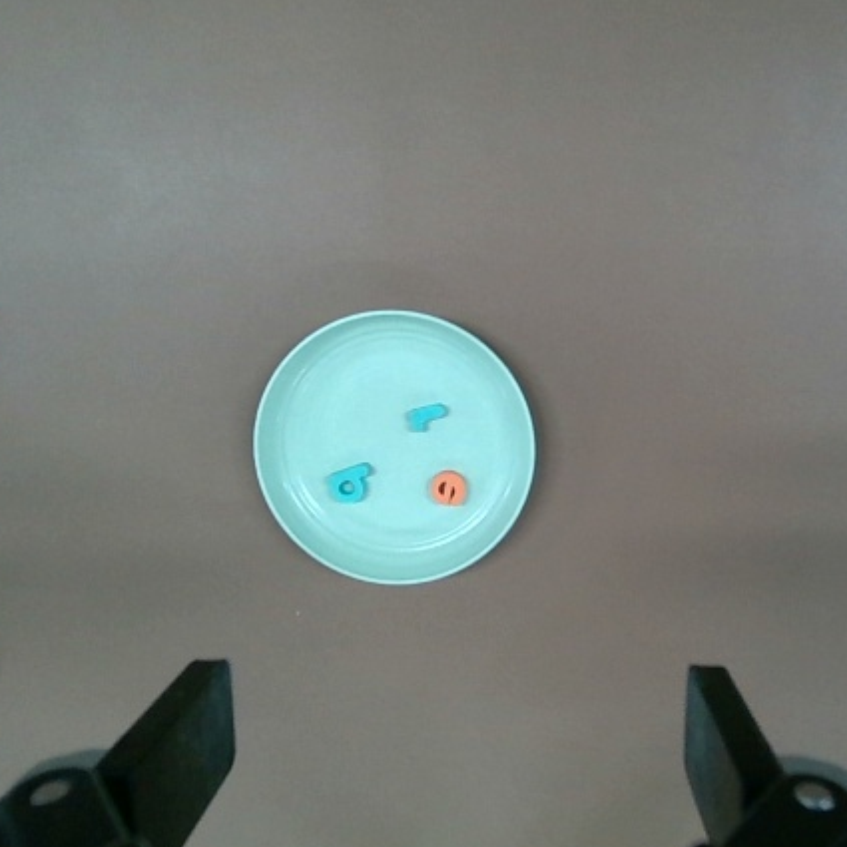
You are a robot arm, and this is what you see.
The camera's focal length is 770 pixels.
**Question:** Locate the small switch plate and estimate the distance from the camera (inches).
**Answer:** I can't find the small switch plate in this picture.

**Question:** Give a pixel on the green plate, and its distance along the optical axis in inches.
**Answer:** (x=325, y=429), 22.2 inches

